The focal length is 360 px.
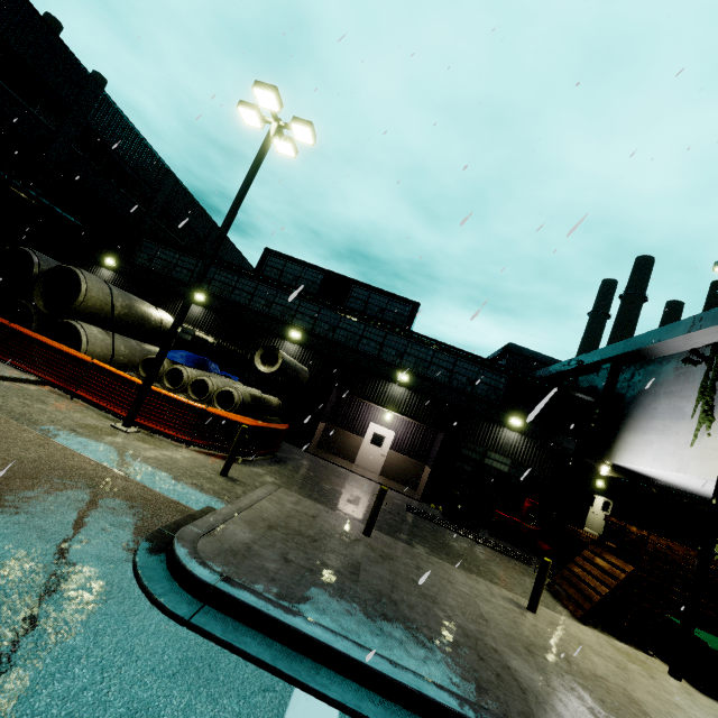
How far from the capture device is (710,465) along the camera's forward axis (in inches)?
452

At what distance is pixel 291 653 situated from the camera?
163 inches

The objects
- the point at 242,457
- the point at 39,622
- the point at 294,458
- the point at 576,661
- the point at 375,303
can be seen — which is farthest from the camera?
the point at 375,303

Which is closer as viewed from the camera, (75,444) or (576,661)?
(576,661)

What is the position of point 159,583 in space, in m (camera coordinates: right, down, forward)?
(-2.43, 2.75, 4.39)

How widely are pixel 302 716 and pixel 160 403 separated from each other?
28.3ft

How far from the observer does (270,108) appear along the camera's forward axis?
10297 millimetres

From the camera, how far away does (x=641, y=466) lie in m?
14.4

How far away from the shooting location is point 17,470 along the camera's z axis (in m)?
5.71

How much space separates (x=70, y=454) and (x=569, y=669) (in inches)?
390

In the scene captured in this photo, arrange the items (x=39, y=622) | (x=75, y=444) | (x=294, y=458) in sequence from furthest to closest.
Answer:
(x=294, y=458) > (x=75, y=444) > (x=39, y=622)

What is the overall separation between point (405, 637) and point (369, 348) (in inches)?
582

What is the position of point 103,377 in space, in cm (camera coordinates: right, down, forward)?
(-733, 53, 1030)

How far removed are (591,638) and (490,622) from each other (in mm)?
3299

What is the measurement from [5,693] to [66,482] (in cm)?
399

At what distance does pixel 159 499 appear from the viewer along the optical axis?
265 inches

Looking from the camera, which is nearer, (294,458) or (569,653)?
(569,653)

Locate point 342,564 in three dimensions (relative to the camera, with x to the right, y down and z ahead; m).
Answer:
(-0.30, 3.74, 6.53)

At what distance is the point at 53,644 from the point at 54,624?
25 cm

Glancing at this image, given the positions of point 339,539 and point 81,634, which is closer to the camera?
point 81,634

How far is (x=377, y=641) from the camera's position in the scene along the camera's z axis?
4699 millimetres

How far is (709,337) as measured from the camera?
12922mm

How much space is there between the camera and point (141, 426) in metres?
9.94
